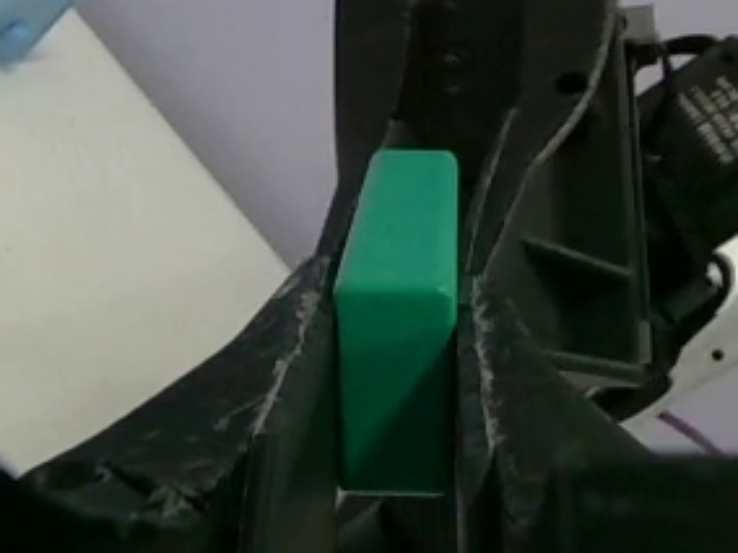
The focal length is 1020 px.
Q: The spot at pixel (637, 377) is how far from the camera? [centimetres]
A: I'd say 21.8 cm.
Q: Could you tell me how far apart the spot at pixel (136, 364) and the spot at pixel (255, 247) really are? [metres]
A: ~0.233 m
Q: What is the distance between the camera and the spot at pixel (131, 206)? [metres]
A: That's 0.797 m.
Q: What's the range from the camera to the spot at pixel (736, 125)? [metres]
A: Approximately 0.306 m.
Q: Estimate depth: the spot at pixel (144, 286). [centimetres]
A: Roughly 74.5 cm.
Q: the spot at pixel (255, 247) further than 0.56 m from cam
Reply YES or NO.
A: YES
